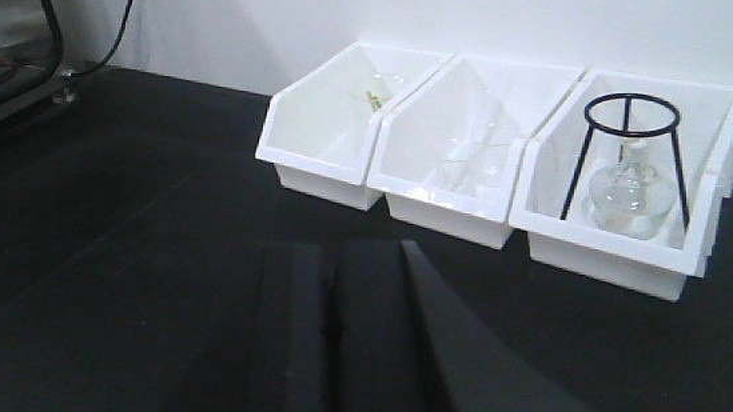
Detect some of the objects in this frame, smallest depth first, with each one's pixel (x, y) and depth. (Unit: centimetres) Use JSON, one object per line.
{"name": "round glass flask", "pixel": [630, 198], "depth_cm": 63.4}
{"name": "white plastic bin", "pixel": [446, 160], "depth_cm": 80.5}
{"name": "white plastic bin", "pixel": [319, 134], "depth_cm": 87.0}

